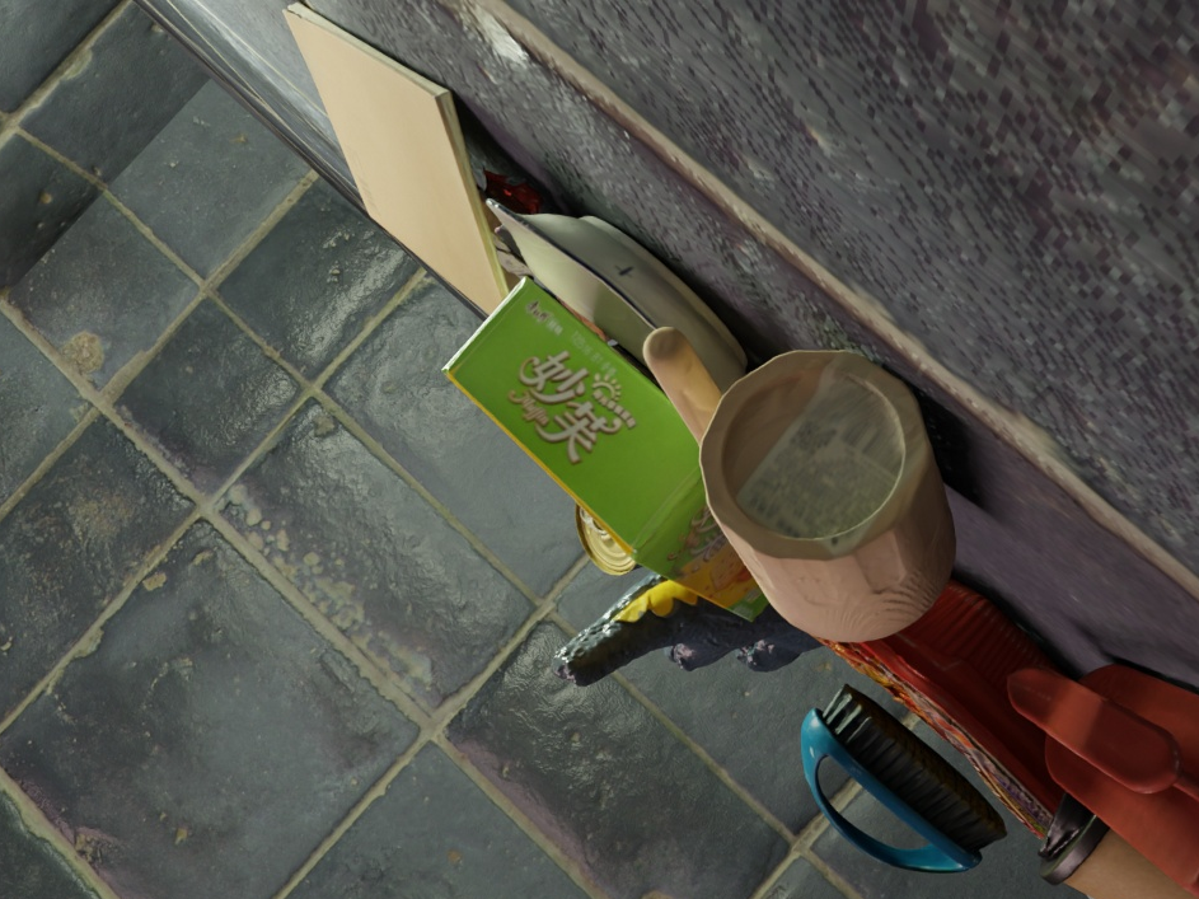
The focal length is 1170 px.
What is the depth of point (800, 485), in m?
0.403
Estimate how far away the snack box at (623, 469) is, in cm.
65.3
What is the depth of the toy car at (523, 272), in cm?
79.1
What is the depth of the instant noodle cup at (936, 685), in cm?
68.5
